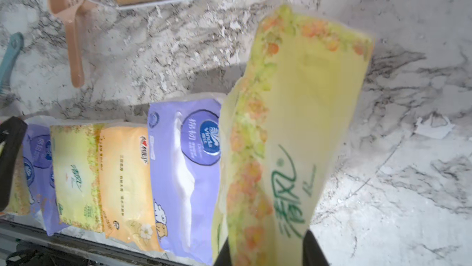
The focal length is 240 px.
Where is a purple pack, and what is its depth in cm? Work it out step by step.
Location: (183, 130)
Edges: (182, 256), (184, 101)
Size in the image = sqrt((184 - 182)**2 + (256 - 101)**2) = 155 px
Physical size ~ 13.3 cm
Distance from the camera = focal length * physical size / size in the image = 240 * 13.3 / 155 = 20.6 cm
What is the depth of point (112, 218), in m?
0.271
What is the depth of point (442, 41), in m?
0.181
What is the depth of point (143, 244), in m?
0.255
